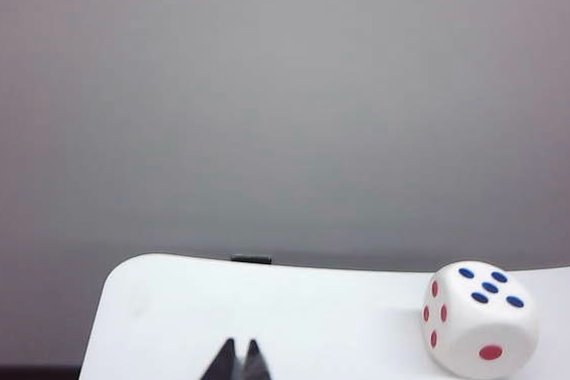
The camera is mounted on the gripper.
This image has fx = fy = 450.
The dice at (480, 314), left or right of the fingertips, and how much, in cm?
right: 18.1
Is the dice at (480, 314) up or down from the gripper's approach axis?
down
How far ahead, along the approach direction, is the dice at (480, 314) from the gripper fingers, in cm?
23.4
